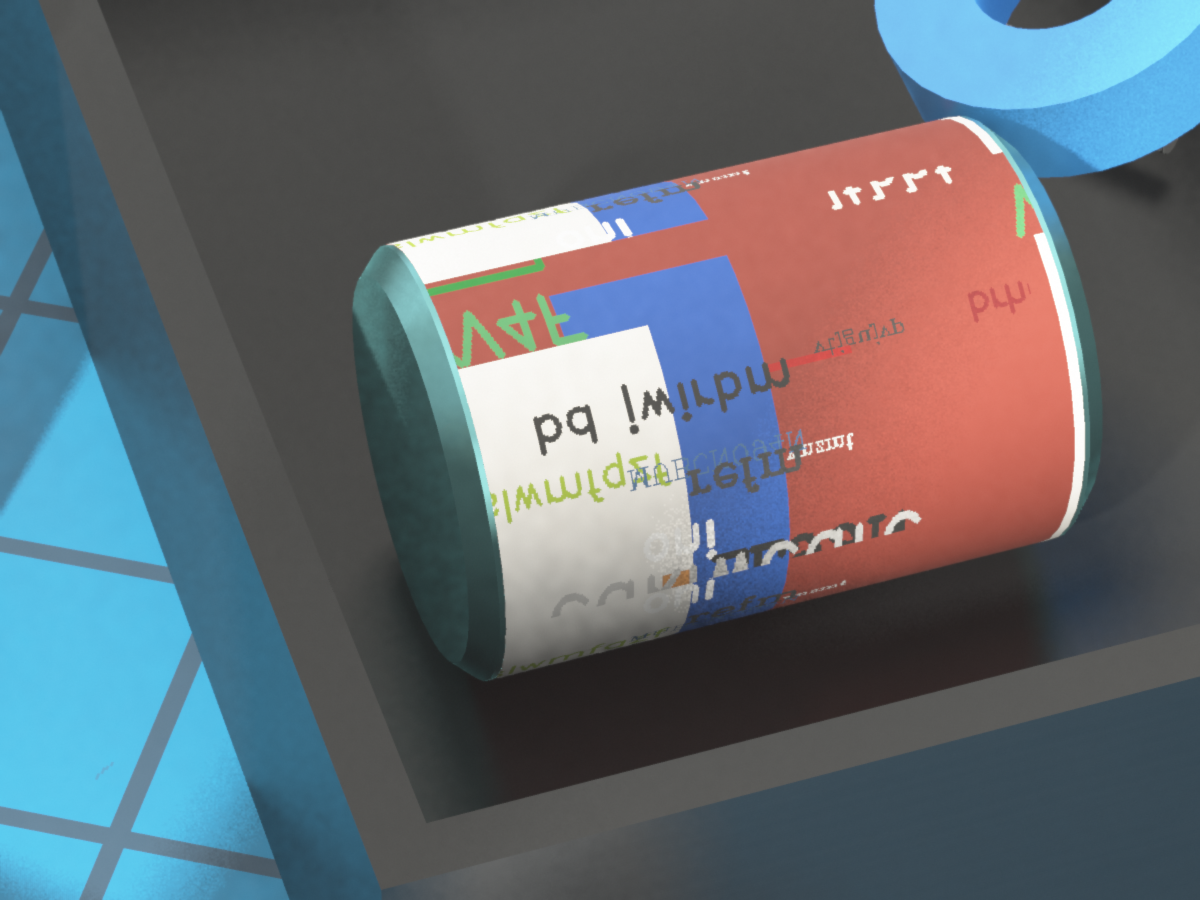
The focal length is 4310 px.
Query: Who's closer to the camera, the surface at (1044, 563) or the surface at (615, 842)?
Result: the surface at (615, 842)
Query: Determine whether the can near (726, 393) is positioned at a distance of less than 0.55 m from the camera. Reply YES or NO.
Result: NO
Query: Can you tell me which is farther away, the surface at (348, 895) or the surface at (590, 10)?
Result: the surface at (590, 10)
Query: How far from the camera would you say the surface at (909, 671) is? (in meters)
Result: 0.732 m
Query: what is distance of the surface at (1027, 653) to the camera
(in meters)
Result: 0.734 m
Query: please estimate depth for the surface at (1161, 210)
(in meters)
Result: 0.813 m
